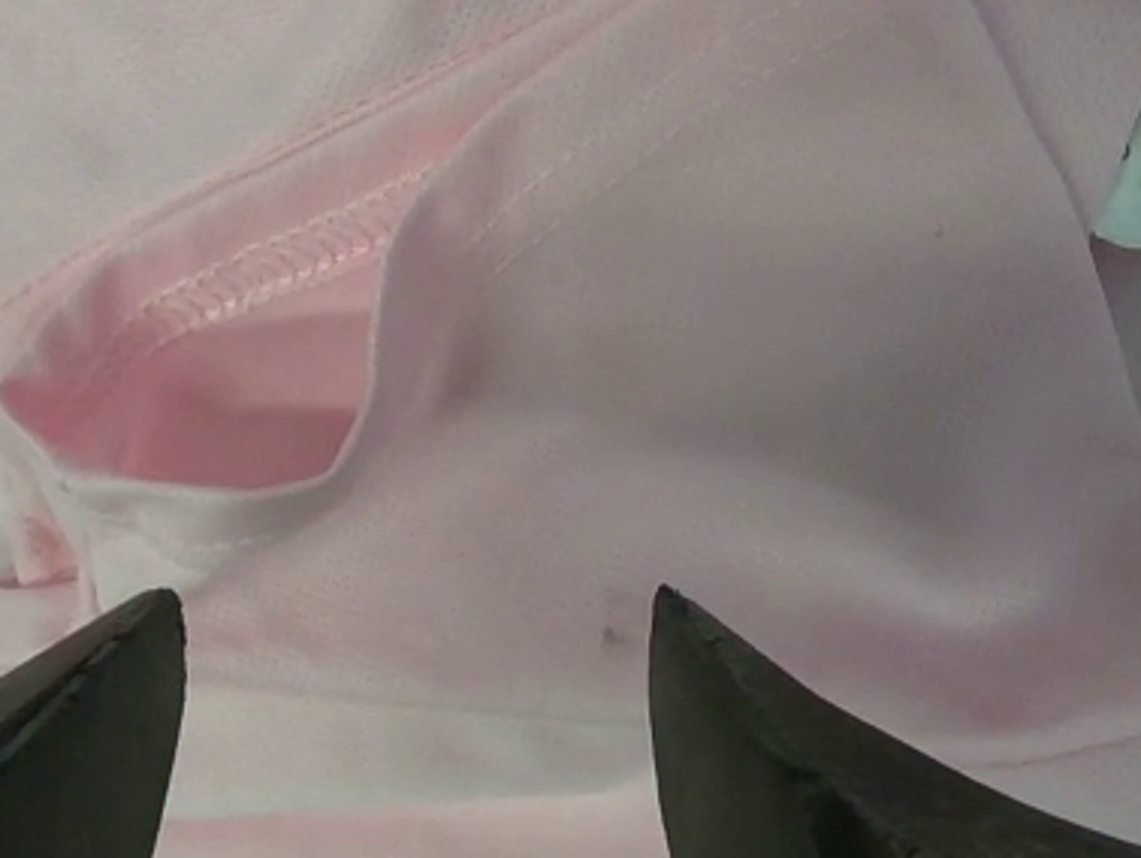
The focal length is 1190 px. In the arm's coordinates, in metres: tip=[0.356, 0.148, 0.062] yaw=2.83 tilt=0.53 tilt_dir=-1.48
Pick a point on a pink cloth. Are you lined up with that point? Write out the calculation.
Pink cloth: at (412, 209)
Going straight down, the gripper lands at: (490, 477)
Offset right in the picture ~ -0.012 m
Offset up in the picture ~ 0.042 m
Picture right, in the arm's axes = (cos(yaw), sin(yaw)) = (cos(2.83), sin(2.83)) = (-0.952, 0.307)
Picture up, in the arm's axes = (-sin(yaw), cos(yaw)) = (-0.307, -0.952)
Move = offset right * picture right + offset up * picture up = -0.012 * (-0.952, 0.307) + 0.042 * (-0.307, -0.952) = (-0.001, -0.044) m
Target = tip + move = (0.356, 0.148) + (-0.001, -0.044) = (0.355, 0.104) m
Length of the move = sqrt((-0.001)**2 + (-0.044)**2) = 0.044 m
Lined up (within 0.02 m)? 0.044 >= 0.02, so no
